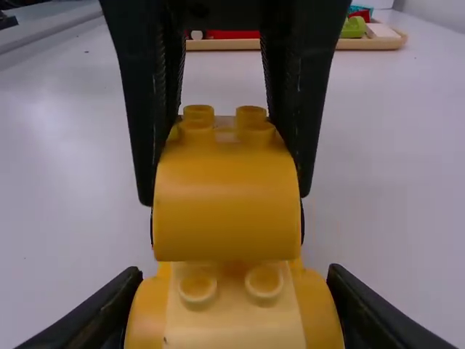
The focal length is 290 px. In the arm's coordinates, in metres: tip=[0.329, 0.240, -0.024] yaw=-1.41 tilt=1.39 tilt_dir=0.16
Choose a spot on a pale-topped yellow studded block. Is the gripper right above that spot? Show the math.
Pale-topped yellow studded block: pixel (232, 323)
Where the gripper would land: (235, 282)
Gap right in the picture ≈ -0.001 m
Gap up in the picture ≈ -0.022 m
Picture right, in the arm's axes = (cos(yaw), sin(yaw)) = (cos(-1.41), sin(-1.41)) = (0.160, -0.987)
Picture up, in the arm's axes = (-sin(yaw), cos(yaw)) = (0.987, 0.160)
Move = gap right * picture right + gap up * picture up = -0.001 * (0.160, -0.987) + (-0.022) * (0.987, 0.160) = (-0.022, -0.003) m
New position = tip + move = (0.329, 0.240) + (-0.022, -0.003) = (0.307, 0.237) m
Distance to move = sqrt((-0.022)^2 + (-0.003)^2) = 0.022 m
Lined up (within 0.02 m)? 0.022 >= 0.02, so no
